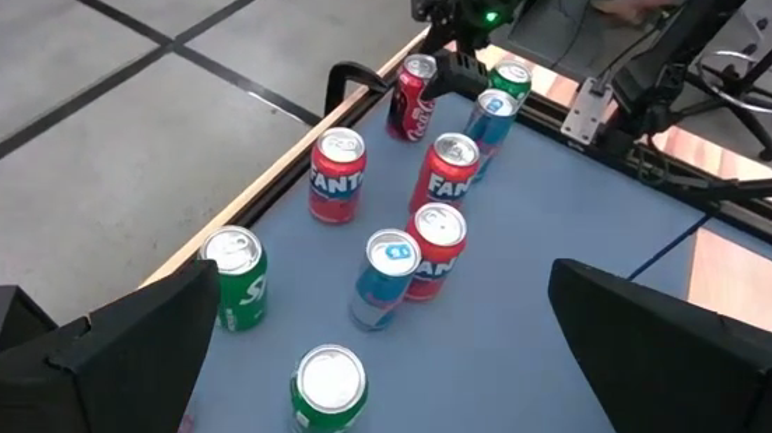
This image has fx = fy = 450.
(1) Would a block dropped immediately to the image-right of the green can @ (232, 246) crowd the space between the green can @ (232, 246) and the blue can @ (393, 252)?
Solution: Yes
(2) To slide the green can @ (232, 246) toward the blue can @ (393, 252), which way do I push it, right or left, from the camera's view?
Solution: Right
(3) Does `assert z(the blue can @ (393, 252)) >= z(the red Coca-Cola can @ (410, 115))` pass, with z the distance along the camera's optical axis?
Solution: No
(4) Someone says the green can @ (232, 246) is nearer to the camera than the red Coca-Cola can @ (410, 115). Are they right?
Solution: Yes
